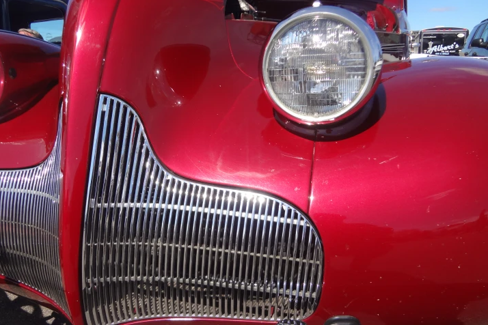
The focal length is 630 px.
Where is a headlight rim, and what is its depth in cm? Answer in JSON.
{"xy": [370, 57], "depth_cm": 98.9}
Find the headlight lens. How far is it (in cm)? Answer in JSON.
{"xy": [320, 63], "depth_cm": 102.1}
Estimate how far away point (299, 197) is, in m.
1.008
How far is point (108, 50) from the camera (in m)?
1.098
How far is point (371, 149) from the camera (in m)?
1.016
